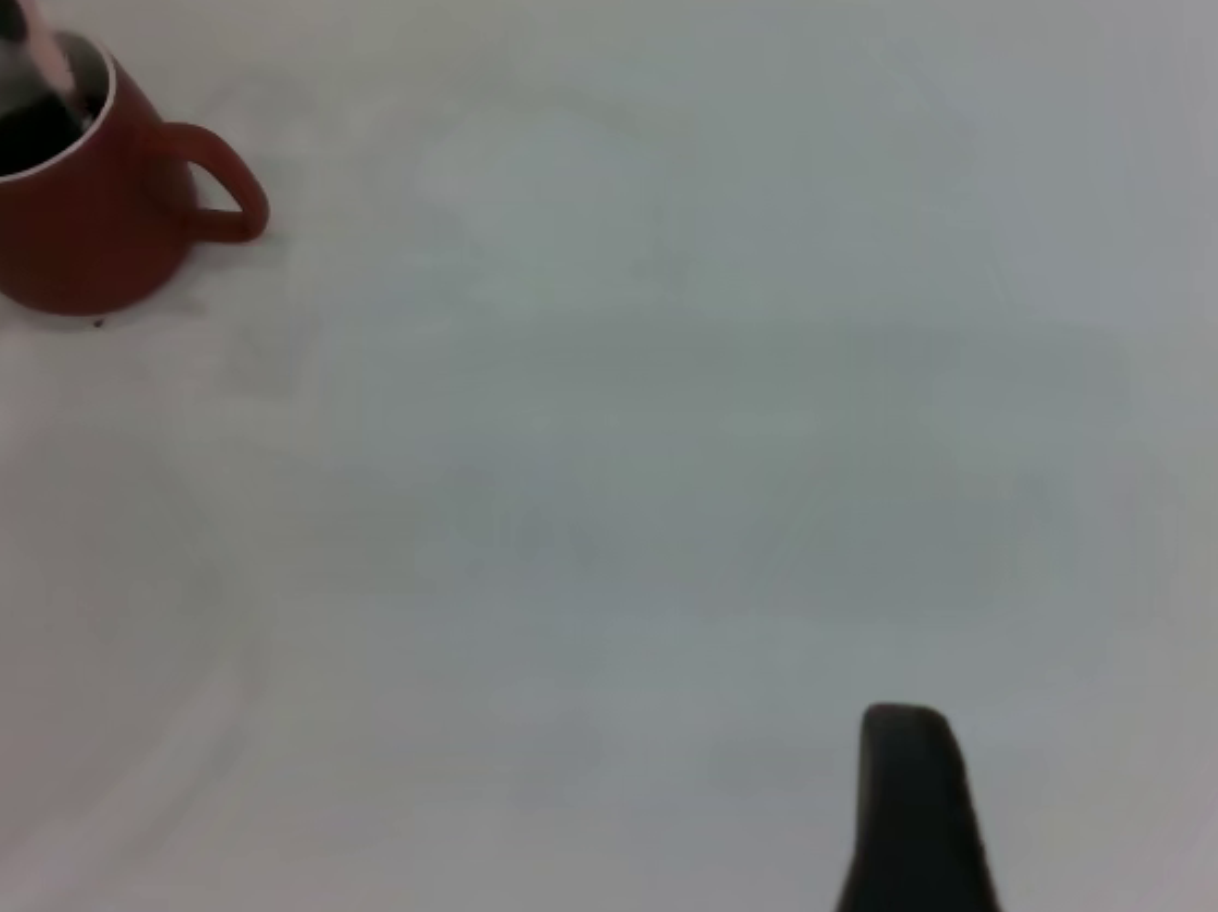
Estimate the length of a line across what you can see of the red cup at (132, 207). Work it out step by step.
True size ≈ 9.4 cm
Edges: (132, 79), (132, 304)
Apparent size = 304 − 79 = 225 px
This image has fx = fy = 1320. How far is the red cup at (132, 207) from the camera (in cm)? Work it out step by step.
Depth = focal length × true size ÷ apparent size = 1320 × 9.4 ÷ 225 = 55.1 cm
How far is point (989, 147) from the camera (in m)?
0.62
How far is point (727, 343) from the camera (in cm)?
56.1
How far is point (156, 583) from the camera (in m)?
0.50
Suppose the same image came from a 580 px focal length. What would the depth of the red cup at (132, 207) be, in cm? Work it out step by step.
Depth = focal length × true size ÷ apparent size = 580 × 9.4 ÷ 225 = 24.2 cm
